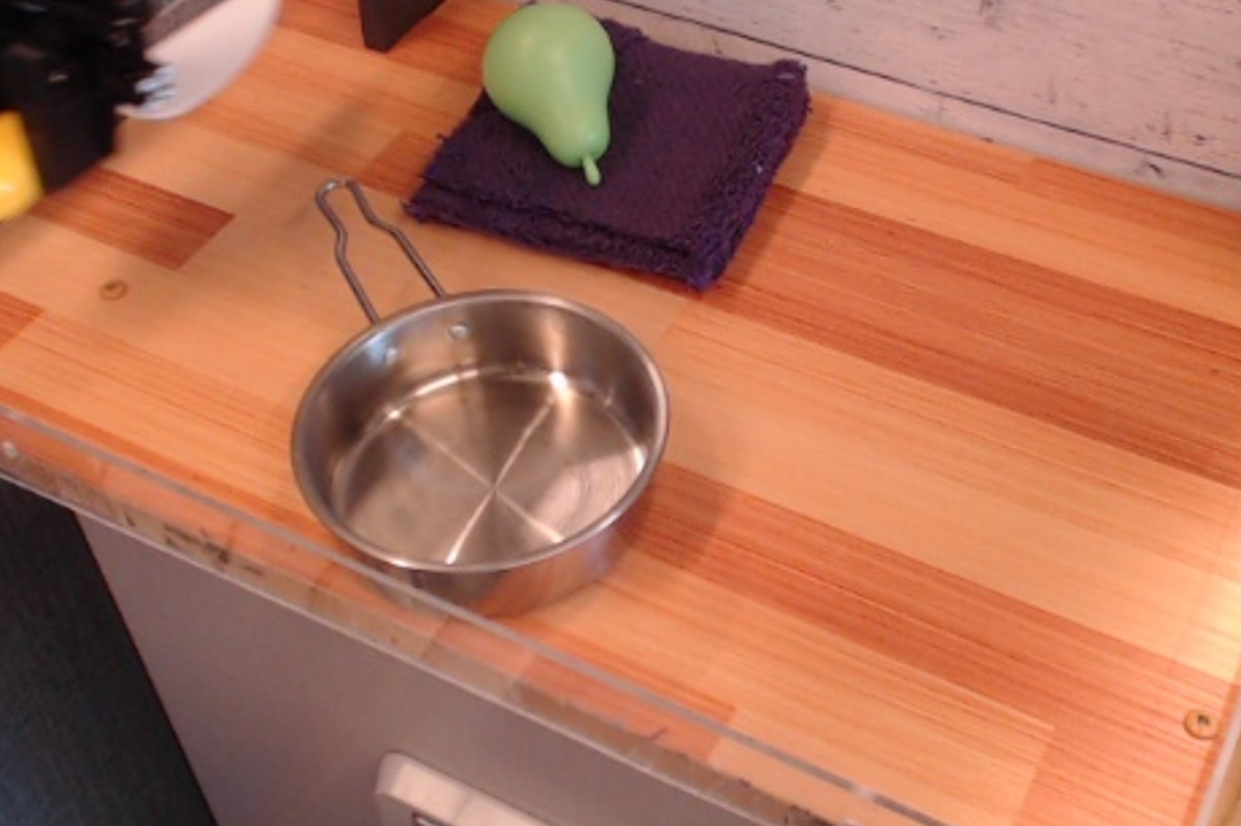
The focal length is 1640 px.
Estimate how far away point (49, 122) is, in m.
0.440
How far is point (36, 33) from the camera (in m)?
0.429
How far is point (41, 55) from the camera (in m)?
0.425
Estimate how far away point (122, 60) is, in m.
0.429
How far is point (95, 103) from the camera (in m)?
0.459
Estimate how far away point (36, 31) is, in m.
0.430
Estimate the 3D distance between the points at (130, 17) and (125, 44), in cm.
1.3
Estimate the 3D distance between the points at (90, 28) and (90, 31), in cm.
0.1
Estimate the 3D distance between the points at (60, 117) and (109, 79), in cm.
1.8
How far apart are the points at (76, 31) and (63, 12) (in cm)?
0.7
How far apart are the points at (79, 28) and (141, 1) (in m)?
0.024
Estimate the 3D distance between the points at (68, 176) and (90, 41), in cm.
4.2
